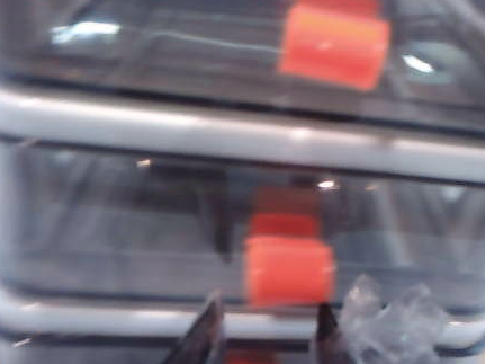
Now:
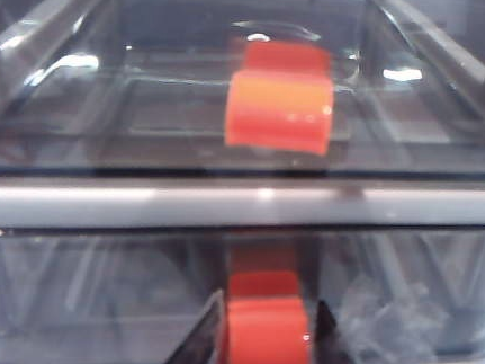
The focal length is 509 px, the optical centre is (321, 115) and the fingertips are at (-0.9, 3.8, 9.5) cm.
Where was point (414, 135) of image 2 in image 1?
[441, 99]
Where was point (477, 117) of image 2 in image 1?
out of view
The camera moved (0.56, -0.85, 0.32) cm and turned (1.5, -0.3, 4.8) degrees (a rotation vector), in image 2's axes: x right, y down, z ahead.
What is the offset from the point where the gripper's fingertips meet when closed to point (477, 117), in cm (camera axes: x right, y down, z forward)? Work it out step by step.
Same point in image 1: out of view, so can't triangulate
Estimated depth ≈ 11.4 cm
Right of the camera = (x − centre x) × depth ÷ focal length = (477 − 321) × 11.4 ÷ 509 = 3.5 cm
Down from the camera = (y − centre y) × depth ÷ focal length = (117 − 115) × 11.4 ÷ 509 = 0.0 cm
From the fingertips = (right, down, depth) − fingertips = (3.5, 0.0, 11.4) − (-0.9, 3.8, 9.5) = (4.4, -3.8, 1.9) cm
Between the fingers? no
